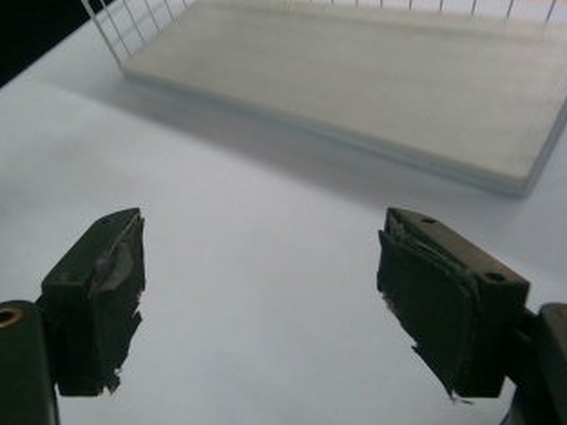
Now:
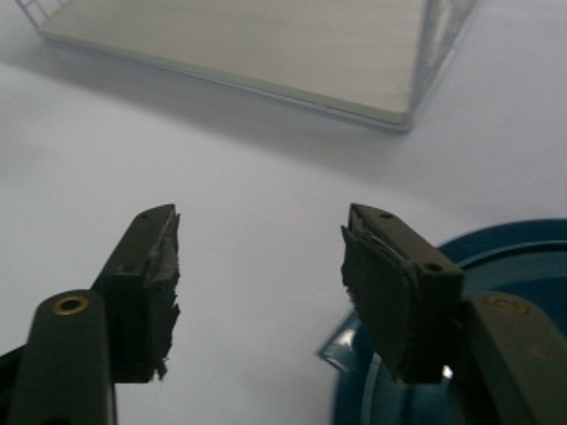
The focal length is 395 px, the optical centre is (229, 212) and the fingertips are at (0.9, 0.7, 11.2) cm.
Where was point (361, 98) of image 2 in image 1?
[472, 158]
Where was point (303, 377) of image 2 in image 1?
out of view
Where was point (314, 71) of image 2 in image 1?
[416, 126]
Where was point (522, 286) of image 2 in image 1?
out of view
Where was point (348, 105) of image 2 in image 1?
[457, 165]
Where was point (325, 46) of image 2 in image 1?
[426, 100]
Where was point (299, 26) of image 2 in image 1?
[397, 78]
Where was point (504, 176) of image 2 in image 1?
out of view
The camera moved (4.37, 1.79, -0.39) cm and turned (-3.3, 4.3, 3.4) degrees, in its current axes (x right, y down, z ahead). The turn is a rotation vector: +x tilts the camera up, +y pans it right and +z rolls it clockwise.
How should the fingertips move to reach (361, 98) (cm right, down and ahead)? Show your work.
In image 1: (472, 158)
Lens distortion: small
With the camera's turn undone = (472, 158) rotated by (3.3, -4.3, -3.4) degrees = (431, 124)
Disparity in x = 431 - 361 = 70 px
Pixels from centre = 431 - 229 = 202 px
Depth = (focal length * move right - pixels from centre * move ahead) / disparity = (395 * 4.37 - 202 * (-0.39)) / 70 = (1726.15 - (-78.78)) / 70 = 1804.93 / 70 = 25.8 cm
Right of the camera = (x - centre x) * depth / focal length = (361 - 229) * 25.8 / 395 = 8.6 cm
Down from the camera = (y - centre y) * depth / focal length = (98 - 212) * 25.8 / 395 = -7.4 cm
From the fingertips = (right, down, depth) - fingertips = (8.6, -7.4, 25.8) - (0.9, 0.7, 11.2) = (7.7, -8.1, 14.6) cm
Between the fingers? no
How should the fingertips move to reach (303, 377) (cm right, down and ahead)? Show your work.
In image 1: out of view, so can't triangulate
Depth ~ 19.0 cm
Right of the camera = (x - centre x) * depth / focal length = (303 - 229) * 19.0 / 395 = 3.6 cm
Down from the camera = (y - centre y) * depth / focal length = (377 - 212) * 19.0 / 395 = 7.9 cm
From the fingertips = (right, down, depth) - fingertips = (3.6, 7.9, 19.0) - (0.9, 0.7, 11.2) = (2.7, 7.2, 7.8) cm
Between the fingers? no
